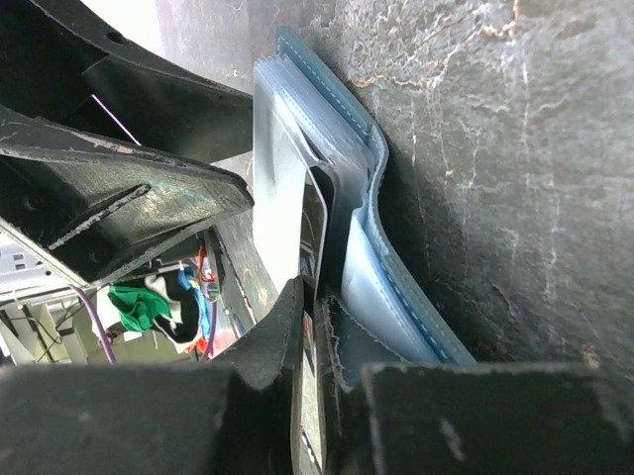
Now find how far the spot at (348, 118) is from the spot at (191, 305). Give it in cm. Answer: 91.8
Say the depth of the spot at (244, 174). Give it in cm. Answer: 25.4
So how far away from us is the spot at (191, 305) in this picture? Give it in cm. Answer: 96.9
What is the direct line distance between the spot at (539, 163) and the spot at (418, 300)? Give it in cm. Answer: 3.8
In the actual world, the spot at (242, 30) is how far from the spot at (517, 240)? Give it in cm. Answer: 19.0
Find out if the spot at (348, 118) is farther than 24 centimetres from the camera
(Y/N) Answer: N
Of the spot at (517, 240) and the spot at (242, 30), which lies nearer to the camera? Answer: spot at (517, 240)
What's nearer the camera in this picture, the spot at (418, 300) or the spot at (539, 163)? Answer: spot at (539, 163)
